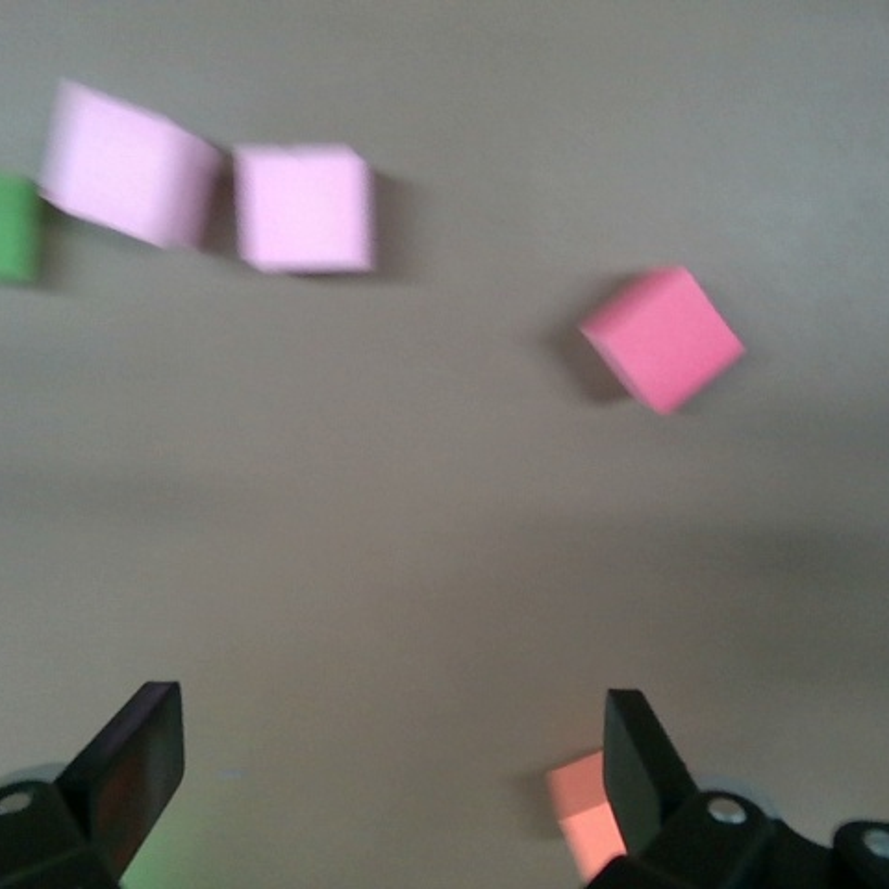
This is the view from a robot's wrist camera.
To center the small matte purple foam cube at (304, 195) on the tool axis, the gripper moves 0.06 m left and 0.18 m up.
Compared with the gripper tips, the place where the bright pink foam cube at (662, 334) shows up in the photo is higher.
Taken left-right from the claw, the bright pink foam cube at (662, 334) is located 0.13 m right.
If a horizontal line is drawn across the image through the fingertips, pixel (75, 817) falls below it.
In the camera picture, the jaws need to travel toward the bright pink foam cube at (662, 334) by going up.
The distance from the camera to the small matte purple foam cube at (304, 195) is 0.38 m.
